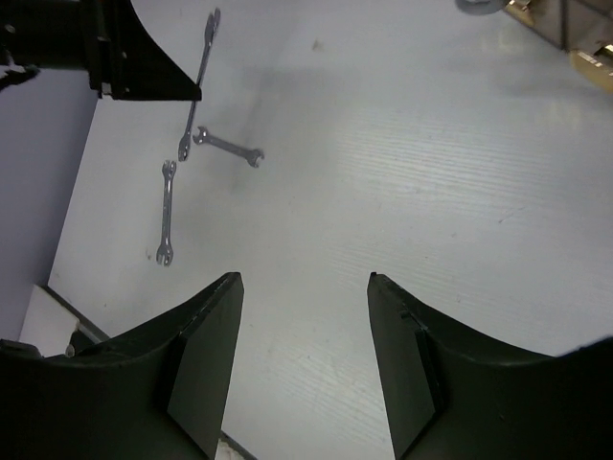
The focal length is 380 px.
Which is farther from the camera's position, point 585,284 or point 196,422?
point 585,284

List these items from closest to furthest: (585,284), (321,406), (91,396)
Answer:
(91,396) < (585,284) < (321,406)

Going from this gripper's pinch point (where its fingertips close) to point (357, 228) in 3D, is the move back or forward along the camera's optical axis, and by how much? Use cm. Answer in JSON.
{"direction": "forward", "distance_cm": 20.6}

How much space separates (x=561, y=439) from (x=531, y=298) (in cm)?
26.7

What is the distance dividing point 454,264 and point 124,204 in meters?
0.50

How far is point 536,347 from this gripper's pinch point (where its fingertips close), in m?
0.21

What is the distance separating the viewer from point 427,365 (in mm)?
74

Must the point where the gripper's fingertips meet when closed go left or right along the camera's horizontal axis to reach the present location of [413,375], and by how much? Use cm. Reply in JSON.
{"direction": "right", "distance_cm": 2.5}

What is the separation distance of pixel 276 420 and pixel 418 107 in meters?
0.33

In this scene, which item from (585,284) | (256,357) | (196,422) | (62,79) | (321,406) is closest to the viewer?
(196,422)

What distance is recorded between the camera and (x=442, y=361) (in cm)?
6.7

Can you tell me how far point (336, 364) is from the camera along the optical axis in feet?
1.14

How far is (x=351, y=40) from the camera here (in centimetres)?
39.1

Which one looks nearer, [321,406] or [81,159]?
[321,406]

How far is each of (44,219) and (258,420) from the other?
58.8 cm

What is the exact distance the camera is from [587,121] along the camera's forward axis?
266 mm

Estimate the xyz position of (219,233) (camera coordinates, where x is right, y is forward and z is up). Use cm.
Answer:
(-10.1, 45.8, -0.6)

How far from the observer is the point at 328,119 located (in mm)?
393

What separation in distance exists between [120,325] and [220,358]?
0.51 meters

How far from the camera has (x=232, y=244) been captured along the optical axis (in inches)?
17.48

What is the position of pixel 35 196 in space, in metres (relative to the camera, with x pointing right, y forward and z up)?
(-0.492, 0.687, 0.058)

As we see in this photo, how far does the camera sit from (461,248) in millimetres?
301

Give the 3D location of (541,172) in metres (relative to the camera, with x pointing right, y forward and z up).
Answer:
(0.177, 0.277, 0.041)

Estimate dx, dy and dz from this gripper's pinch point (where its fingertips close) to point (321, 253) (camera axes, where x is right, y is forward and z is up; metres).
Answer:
(0.018, 0.224, -0.004)

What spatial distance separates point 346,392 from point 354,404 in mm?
13

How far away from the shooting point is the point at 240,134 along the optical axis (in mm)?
463

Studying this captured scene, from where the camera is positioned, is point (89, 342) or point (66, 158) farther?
point (66, 158)
